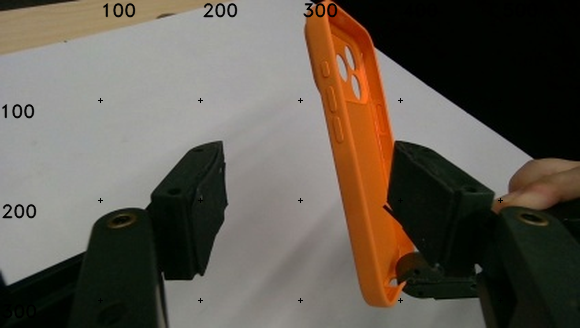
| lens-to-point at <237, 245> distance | 23.9 cm |
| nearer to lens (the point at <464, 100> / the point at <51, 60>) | the point at <51, 60> |
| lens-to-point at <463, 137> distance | 42.9 cm |
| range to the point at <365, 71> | 20.4 cm |
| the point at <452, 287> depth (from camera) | 16.6 cm |
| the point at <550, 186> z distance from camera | 14.9 cm |
